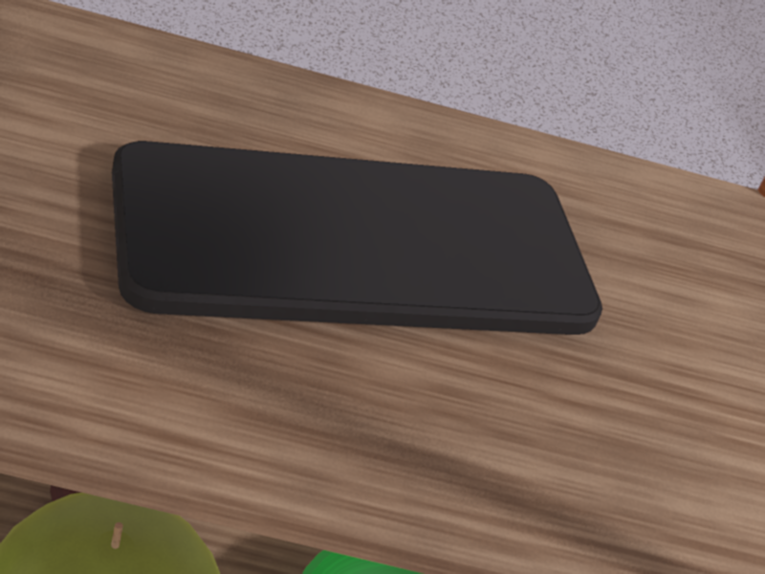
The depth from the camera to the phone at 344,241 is forty-one centimetres.
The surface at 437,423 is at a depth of thirty-seven centimetres.
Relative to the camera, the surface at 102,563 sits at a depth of forty-three centimetres.
